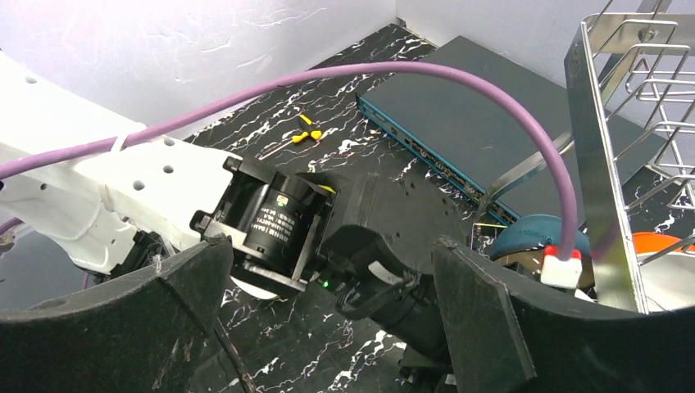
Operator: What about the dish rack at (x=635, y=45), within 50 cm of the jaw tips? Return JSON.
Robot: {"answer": true}
